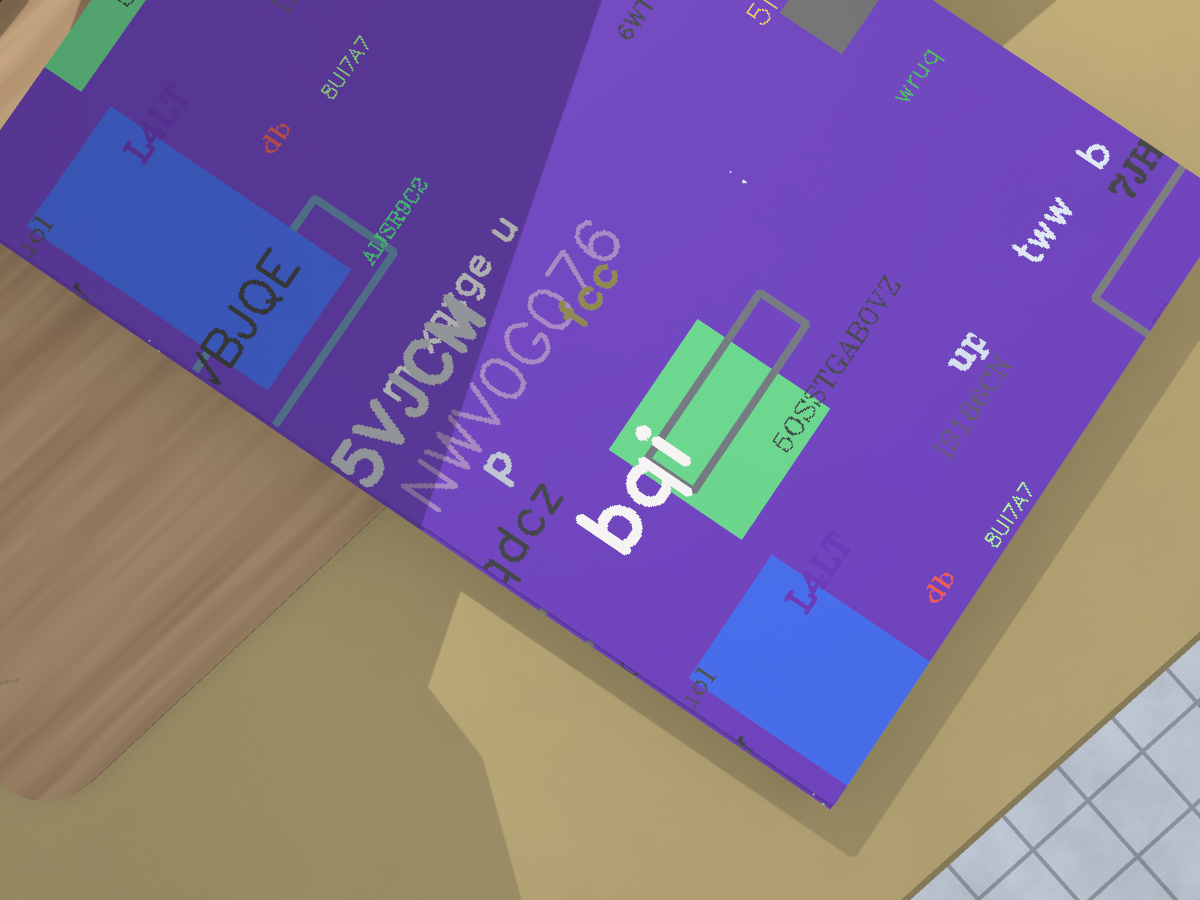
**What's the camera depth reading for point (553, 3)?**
The estimated depth of point (553, 3) from the camera is 0.334 m.

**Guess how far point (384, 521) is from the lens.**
Relative to the camera, point (384, 521) sits at a depth of 0.348 m.

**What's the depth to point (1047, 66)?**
Point (1047, 66) appears at a camera distance of 0.353 m.

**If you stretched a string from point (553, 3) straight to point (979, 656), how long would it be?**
Going straight from point (553, 3) to point (979, 656) covers 0.172 m.

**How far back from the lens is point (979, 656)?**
Judging by eye, point (979, 656) is 0.347 m from the camera.

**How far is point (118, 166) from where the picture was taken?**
From where the picture was taken, point (118, 166) is about 0.332 m away.

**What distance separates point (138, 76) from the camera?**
Point (138, 76) appears at a camera distance of 0.333 m.

